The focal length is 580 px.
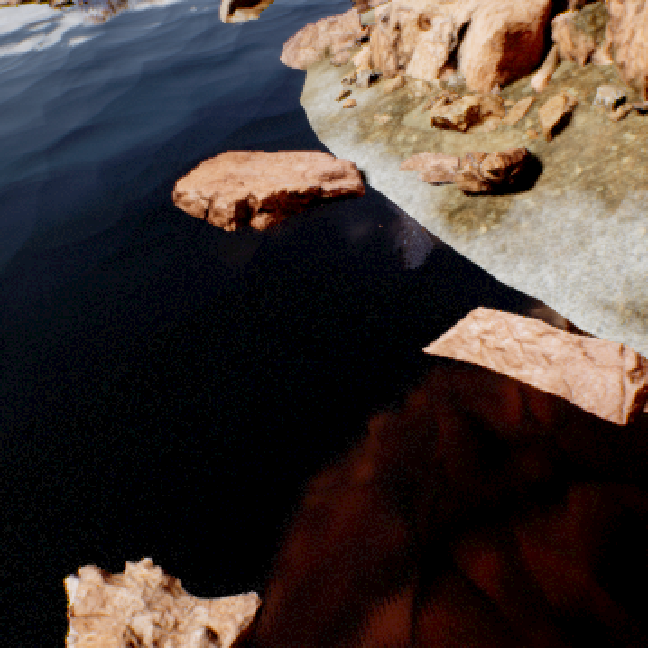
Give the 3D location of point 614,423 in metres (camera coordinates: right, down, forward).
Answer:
(4.51, 1.49, 9.50)

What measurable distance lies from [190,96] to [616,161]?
53.9 ft

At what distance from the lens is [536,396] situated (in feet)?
32.8

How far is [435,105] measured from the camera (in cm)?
1598

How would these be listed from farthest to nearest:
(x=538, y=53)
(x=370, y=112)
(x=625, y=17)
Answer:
1. (x=370, y=112)
2. (x=538, y=53)
3. (x=625, y=17)

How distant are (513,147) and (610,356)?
6.35m

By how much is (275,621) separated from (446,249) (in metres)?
8.34

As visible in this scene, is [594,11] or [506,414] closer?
[506,414]

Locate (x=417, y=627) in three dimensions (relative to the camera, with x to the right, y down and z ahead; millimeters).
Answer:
(1149, 3754, 7747)

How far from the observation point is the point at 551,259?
39.0ft

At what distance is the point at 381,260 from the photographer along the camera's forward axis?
1310cm

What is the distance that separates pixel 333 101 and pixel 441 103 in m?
4.97

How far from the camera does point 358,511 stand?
29.2ft

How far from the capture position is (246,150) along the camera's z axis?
59.2 ft

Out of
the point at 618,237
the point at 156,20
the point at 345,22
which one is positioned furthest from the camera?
the point at 156,20

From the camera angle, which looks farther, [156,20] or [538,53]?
[156,20]

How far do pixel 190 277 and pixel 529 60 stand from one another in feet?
33.6

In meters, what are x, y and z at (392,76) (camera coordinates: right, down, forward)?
(2.21, -8.12, 18.27)

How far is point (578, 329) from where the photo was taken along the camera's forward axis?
10964 millimetres

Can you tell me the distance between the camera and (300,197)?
14.8 metres

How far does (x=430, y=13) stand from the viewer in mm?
16914

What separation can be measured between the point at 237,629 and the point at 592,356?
22.3 ft

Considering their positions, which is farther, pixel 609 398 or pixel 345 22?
pixel 345 22
